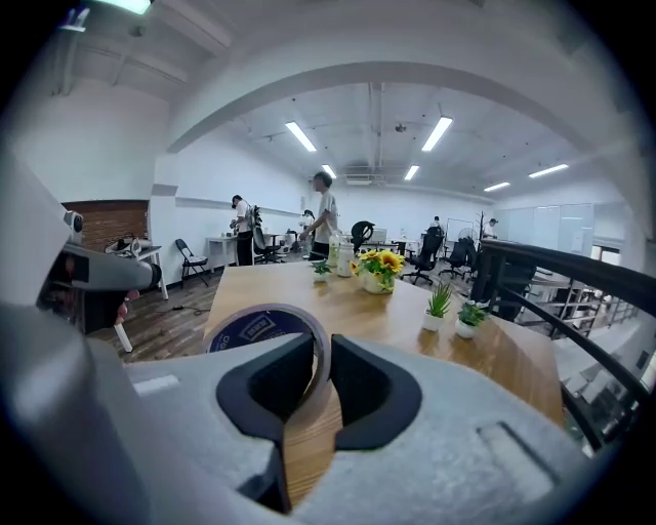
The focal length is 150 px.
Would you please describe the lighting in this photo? Bright, cool indoor lighting
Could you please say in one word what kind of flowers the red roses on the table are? Sunflowers
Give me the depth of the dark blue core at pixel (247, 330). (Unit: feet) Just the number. 0.4
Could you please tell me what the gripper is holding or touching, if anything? The gripper's black fingers are around the edge of a ring-shaped object that looks like a roll of tape.
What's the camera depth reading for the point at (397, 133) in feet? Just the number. 10.3
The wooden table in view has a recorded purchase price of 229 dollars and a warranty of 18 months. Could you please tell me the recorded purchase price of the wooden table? 229 dollars
